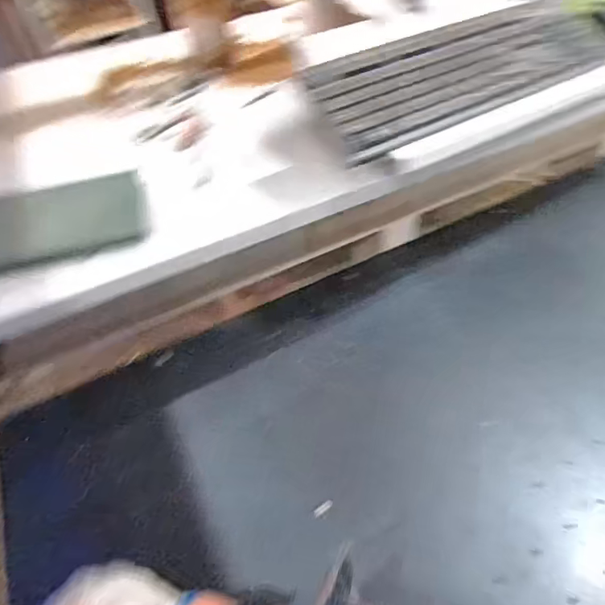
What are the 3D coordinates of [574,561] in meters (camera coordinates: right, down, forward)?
(0.289, 0.273, 0.509)

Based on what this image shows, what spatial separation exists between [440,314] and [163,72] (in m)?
0.620

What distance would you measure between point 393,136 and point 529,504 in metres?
0.449

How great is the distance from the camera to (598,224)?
72.6 cm

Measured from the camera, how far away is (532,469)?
0.576 metres

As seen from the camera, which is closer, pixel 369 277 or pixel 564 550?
pixel 564 550

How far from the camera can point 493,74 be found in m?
0.598

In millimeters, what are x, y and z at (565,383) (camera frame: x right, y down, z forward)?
(353, 107, 630)

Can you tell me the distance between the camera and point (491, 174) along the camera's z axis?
114.5 centimetres

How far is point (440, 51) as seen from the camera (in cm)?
59.4

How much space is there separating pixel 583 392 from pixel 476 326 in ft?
0.539

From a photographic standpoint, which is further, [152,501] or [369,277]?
[369,277]

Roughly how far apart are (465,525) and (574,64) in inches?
24.52

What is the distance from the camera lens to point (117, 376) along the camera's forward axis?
2.238 feet

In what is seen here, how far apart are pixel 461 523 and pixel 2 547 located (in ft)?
1.620

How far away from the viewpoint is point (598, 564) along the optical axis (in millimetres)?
501

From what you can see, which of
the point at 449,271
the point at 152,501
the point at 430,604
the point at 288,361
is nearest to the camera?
the point at 430,604

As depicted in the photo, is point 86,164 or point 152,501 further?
point 86,164

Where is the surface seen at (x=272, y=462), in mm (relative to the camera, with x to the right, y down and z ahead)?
(-36, 201, 640)

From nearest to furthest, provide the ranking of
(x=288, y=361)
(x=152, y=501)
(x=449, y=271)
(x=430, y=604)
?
(x=430, y=604)
(x=152, y=501)
(x=288, y=361)
(x=449, y=271)

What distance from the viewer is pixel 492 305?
0.719 meters

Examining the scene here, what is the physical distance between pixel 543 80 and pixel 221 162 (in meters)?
0.460

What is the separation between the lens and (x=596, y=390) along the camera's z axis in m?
0.614
